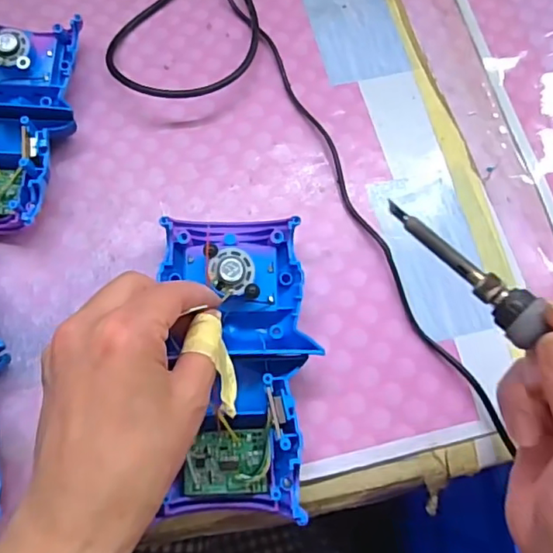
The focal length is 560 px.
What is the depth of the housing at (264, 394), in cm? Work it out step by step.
Endpoints: (239, 222), (239, 510)
Actual span ≈ 15.9 cm
Apparent span = 510 - 222 = 288 px
Depth = focal length · actual span / apparent span = 560 · 15.9 / 288 = 30.9 cm
